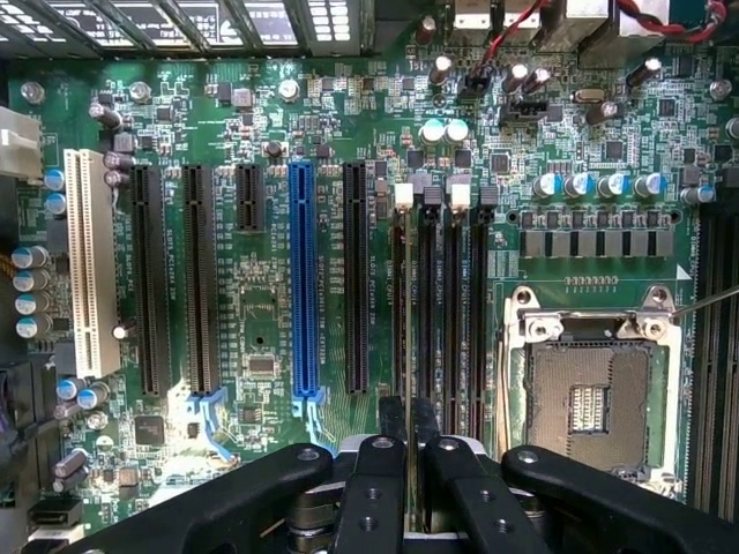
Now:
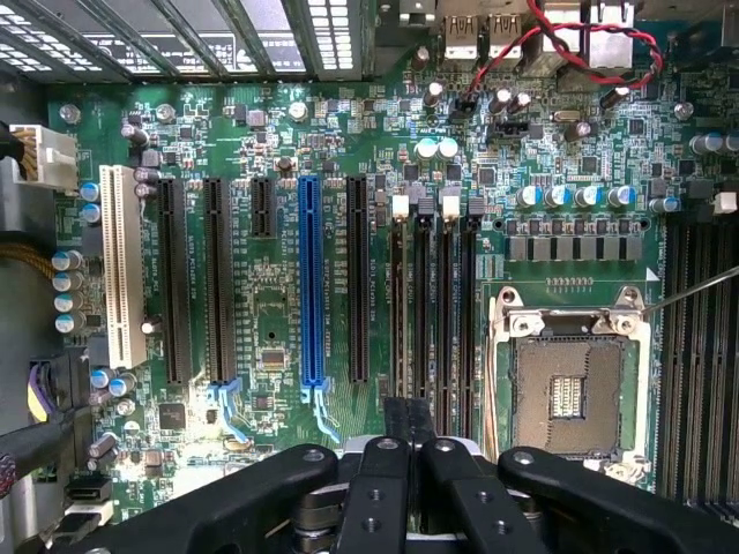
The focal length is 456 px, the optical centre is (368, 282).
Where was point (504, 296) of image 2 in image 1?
[518, 296]
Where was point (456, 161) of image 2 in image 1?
[466, 145]
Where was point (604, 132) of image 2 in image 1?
[631, 113]
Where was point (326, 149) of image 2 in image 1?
[320, 132]
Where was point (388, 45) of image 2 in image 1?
[389, 19]
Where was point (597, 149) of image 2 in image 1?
[623, 133]
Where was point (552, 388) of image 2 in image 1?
[572, 399]
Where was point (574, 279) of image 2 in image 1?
[596, 278]
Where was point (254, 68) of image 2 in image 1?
[240, 42]
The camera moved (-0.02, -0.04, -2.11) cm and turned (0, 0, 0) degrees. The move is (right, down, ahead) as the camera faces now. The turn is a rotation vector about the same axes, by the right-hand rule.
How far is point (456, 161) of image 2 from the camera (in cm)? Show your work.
Same point in image 1: (466, 145)
Lens distortion: small
With the camera's turn undone = (466, 145) rotated by (0, 0, 0) degrees = (466, 145)
Shift in y = 145 − 161 = -16 px
Pixels from centre = 145 − 282 = -137 px
Depth = (focal length × move down − pixels from centre × move ahead) / shift = (456 × (-0.04) − (-137) × (-2.11)) / (-16) = (-18.24 − 289.07) / (-16) = -307.31 / (-16) = 19.2 cm
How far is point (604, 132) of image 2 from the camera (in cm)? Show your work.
Same point in image 1: (631, 113)
Lens distortion: small
With the camera's turn undone = (631, 113) rotated by (0, 0, 0) degrees = (631, 113)
Shift in x = 631 − 604 = 27 px
Pixels from centre = 631 − 368 = 263 px
Depth = (focal length × move right − pixels from centre × move ahead) / shift = (456 × (-0.02) − 263 × (-2.11)) / 27 = (-9.12 − (-554.93)) / 27 = 545.81 / 27 = 20.2 cm
